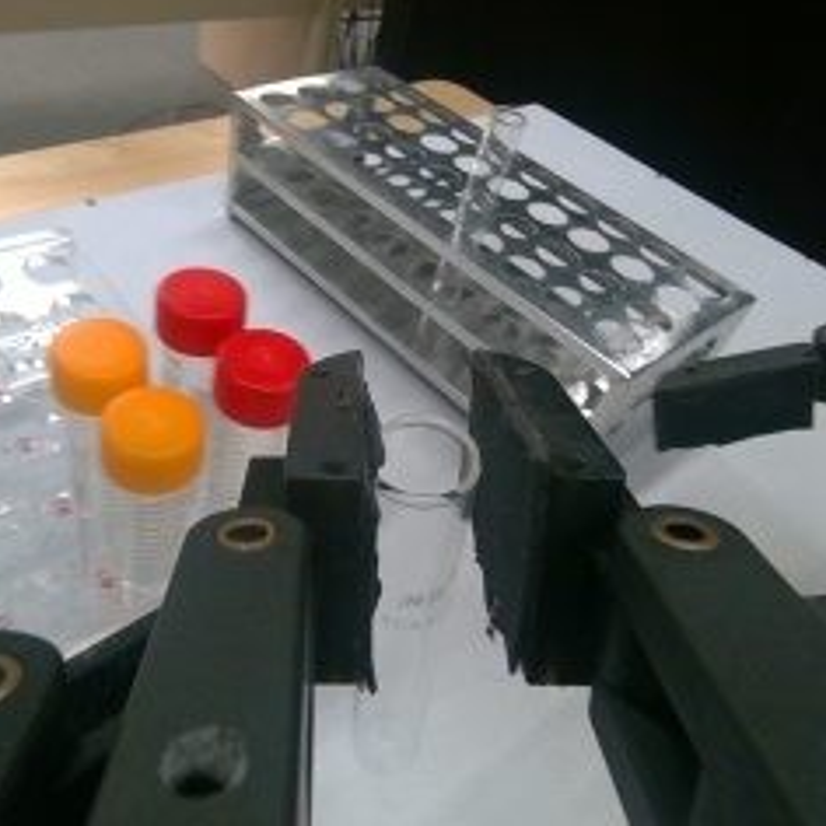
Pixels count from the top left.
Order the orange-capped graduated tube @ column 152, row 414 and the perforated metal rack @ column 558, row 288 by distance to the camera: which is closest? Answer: the orange-capped graduated tube
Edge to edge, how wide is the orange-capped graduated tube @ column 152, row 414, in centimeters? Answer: 1.7 centimeters
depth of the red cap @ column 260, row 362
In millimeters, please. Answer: 159 millimeters
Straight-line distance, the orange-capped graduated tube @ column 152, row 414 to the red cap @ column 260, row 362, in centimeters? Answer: 2.5 centimeters
